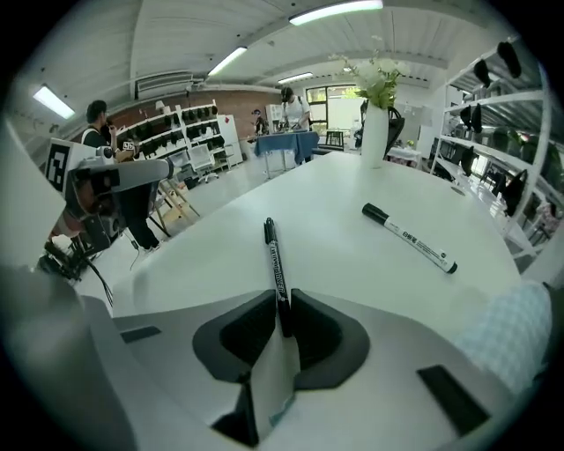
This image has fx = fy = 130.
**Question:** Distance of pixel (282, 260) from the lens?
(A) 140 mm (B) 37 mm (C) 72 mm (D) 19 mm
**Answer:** A

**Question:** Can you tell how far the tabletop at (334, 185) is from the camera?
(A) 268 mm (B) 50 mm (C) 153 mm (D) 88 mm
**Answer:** A

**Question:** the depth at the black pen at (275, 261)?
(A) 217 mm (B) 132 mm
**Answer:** B

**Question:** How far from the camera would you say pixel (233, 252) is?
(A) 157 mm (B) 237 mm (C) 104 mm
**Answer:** A

